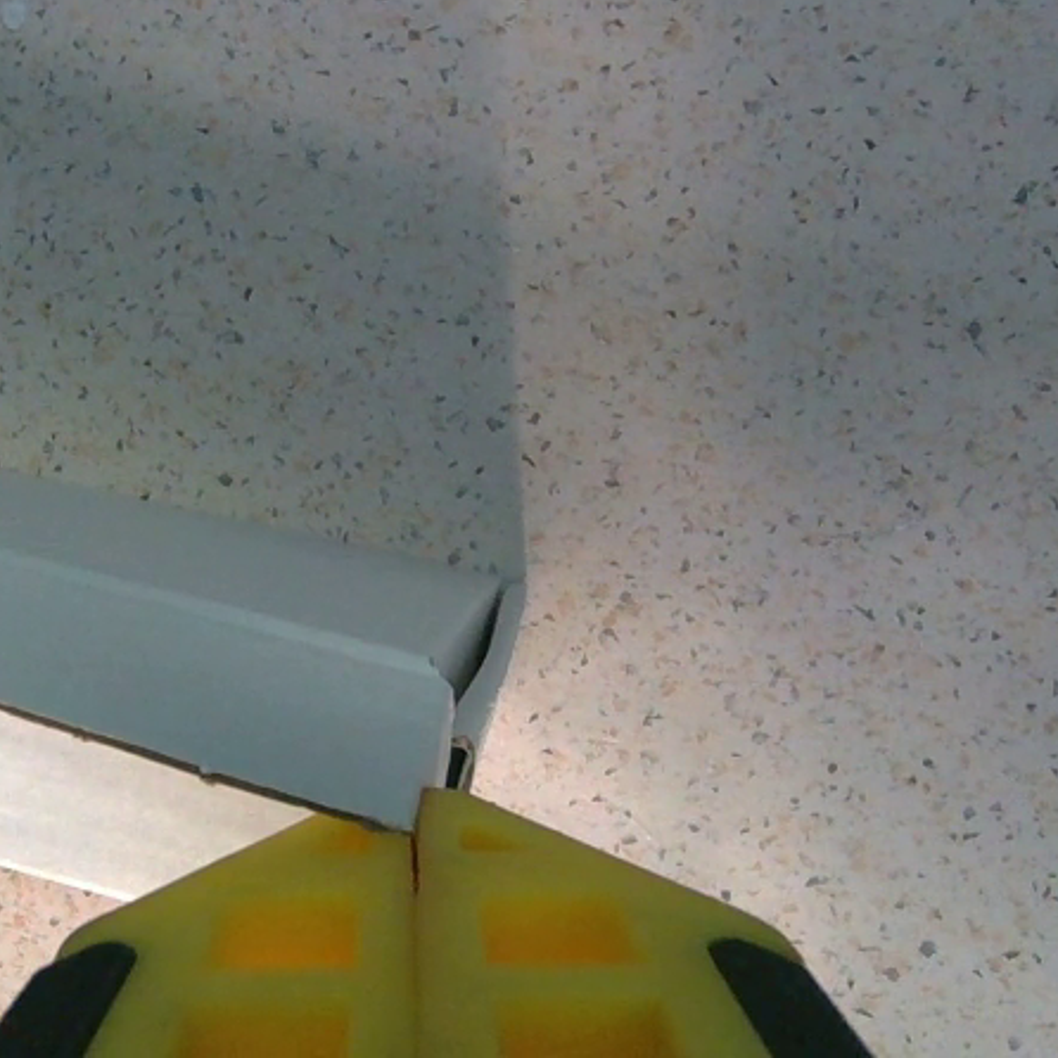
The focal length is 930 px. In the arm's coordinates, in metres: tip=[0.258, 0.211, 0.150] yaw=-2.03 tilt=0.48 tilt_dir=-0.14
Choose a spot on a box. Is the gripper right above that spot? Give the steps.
Box: at (72, 608)
Going straight down, the gripper lands at: (506, 640)
Error right in the image ≈ -0.045 m
Error up in the image ≈ 0.021 m
Image right, in the arm's axes = (cos(yaw), sin(yaw)) = (cos(-2.03), sin(-2.03)) = (-0.443, -0.896)
Image up, in the arm's axes = (-sin(yaw), cos(yaw)) = (0.896, -0.443)
Move = error right · image right + error up · image up = -0.045 · (-0.443, -0.896) + 0.021 · (0.896, -0.443) = (0.039, 0.031) m
New position = tip + move = (0.258, 0.211) + (0.039, 0.031) = (0.297, 0.242) m
Length of the move = √(0.039² + 0.031²) = 0.050 m
Lined up (within 0.02 m)? 0.050 ≥ 0.02, so no
